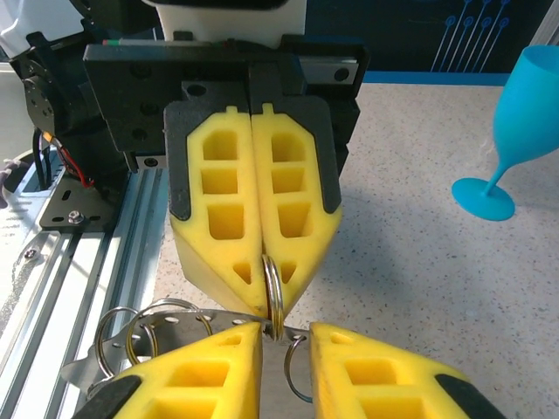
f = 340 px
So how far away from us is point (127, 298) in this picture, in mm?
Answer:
Around 296 mm.
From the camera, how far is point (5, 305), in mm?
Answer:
Around 279 mm.
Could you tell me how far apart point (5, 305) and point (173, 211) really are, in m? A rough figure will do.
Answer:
Around 0.28 m.
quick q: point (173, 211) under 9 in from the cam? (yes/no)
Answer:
Yes.
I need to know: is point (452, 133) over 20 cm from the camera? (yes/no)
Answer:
Yes.
